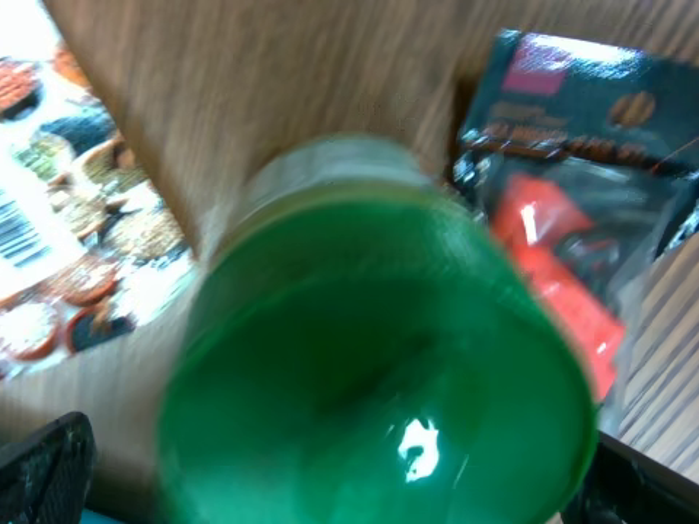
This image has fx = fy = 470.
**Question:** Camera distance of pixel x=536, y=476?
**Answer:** 7.3 cm.

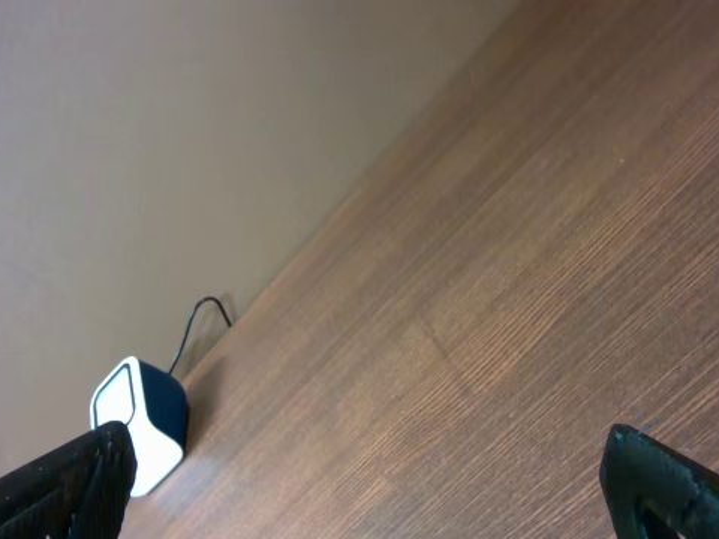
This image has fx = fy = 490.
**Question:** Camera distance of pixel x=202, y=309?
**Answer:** 63.0 cm.

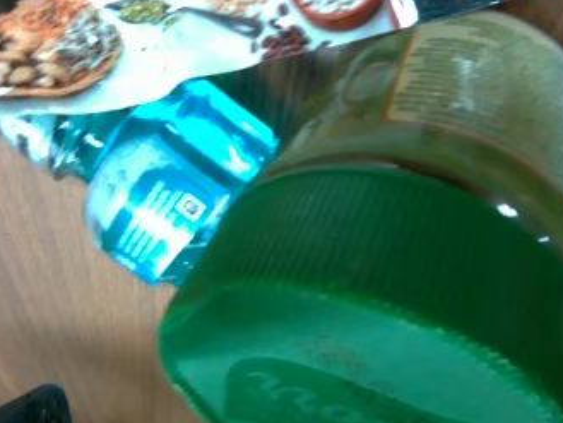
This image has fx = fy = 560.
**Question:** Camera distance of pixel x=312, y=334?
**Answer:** 7.6 cm.

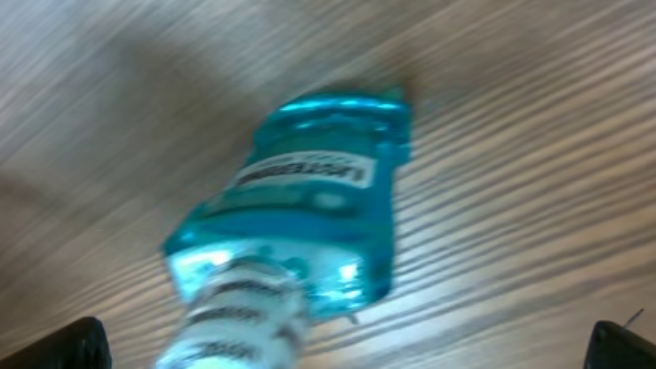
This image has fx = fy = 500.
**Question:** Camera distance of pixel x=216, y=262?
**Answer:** 14.7 cm.

